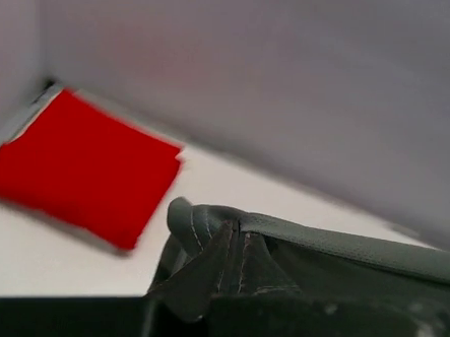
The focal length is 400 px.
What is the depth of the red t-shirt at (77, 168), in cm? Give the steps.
True size ≈ 23.6 cm
Endpoints: (18, 138), (156, 208)
Apparent size = √((156 − 18)² + (208 − 138)²) = 155 px
Depth = focal length × true size / apparent size = 400 × 23.6 / 155 = 60.9 cm
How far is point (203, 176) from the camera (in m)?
0.751
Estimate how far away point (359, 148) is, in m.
0.739
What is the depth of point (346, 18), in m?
0.568
